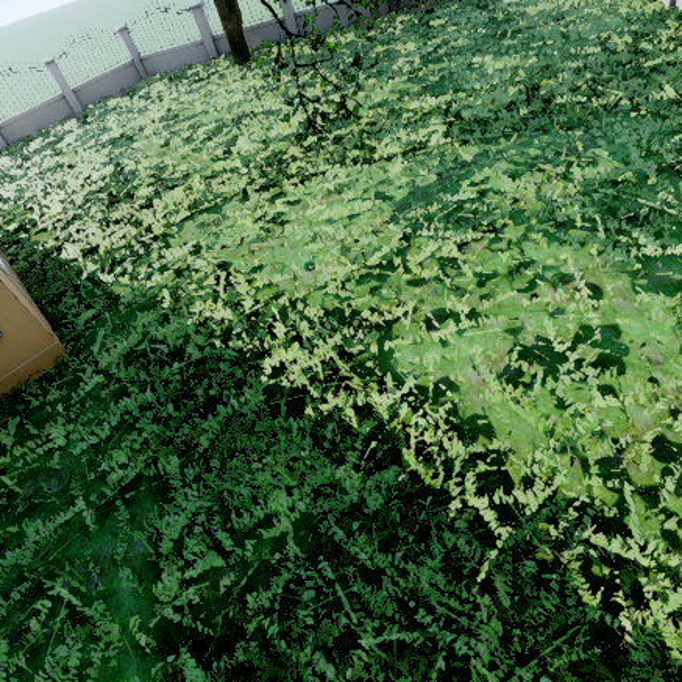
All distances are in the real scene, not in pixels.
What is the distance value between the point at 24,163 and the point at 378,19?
14503mm

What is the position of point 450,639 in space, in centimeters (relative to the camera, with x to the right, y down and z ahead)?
(95, 261, 469)

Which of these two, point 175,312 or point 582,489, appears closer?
point 582,489

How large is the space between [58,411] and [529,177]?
931cm

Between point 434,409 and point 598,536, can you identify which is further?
point 434,409

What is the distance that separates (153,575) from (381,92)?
1320 centimetres

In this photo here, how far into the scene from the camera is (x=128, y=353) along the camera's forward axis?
8681 mm

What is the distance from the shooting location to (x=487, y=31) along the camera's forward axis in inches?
587

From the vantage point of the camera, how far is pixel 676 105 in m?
9.73

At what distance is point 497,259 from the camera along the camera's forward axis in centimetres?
810

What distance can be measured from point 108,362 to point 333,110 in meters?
9.47

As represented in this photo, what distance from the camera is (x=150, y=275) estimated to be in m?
10.1

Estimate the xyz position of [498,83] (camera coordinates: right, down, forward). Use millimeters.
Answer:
(3871, -6379, 12037)

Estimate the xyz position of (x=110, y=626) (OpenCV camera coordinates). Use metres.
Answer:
(-2.47, 3.02, 5.47)

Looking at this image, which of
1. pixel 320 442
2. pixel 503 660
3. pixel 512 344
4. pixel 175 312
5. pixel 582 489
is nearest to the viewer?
pixel 503 660

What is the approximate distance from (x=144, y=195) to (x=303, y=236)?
574cm

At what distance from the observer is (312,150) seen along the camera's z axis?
12.5 metres

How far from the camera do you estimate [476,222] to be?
28.8 feet

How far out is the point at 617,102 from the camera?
34.1 ft

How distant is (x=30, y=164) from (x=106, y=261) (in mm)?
9820

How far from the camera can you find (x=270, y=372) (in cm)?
746

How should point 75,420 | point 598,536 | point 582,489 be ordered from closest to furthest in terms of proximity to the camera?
point 598,536, point 582,489, point 75,420

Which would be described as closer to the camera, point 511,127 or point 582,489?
point 582,489
